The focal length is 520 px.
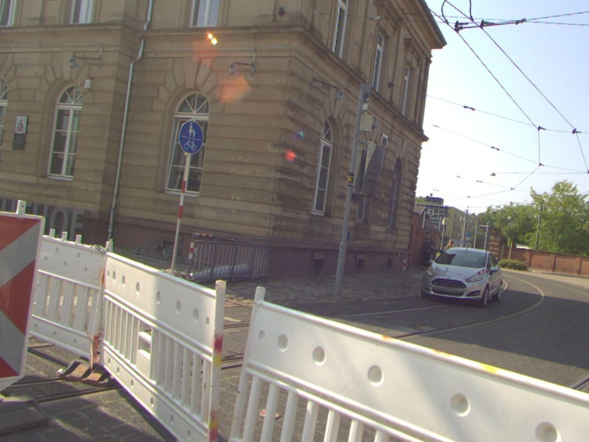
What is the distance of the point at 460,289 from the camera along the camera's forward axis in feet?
40.7

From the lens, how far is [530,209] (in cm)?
4839

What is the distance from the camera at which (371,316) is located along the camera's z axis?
9.28 metres

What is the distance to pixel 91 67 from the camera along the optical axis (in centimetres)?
1529

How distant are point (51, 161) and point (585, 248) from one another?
57.3 m

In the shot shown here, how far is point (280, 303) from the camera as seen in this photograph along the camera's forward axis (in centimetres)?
952

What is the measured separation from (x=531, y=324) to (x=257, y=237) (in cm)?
623

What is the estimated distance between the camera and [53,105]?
16284mm

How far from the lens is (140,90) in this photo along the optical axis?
1506 cm

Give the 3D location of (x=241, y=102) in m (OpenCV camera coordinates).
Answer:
(-1.30, -2.89, 13.40)

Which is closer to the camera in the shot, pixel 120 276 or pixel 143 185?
pixel 120 276

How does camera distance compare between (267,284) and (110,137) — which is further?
(110,137)

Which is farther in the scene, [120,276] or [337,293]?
[337,293]

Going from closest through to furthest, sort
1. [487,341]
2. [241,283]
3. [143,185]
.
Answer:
[487,341] < [241,283] < [143,185]

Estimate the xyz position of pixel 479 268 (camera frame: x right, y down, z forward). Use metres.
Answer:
(4.80, 1.18, 12.95)

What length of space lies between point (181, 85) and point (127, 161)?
2.55 meters

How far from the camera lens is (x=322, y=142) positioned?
15249 mm

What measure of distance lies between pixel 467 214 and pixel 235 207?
60478 mm

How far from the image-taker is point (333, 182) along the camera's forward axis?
15.8 meters

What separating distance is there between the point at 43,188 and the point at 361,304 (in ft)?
34.5

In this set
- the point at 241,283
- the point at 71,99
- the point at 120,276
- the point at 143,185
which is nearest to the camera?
the point at 120,276

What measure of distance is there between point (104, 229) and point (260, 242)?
4.94 meters

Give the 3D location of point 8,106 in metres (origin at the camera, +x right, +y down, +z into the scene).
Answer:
(-8.59, -3.32, 16.81)
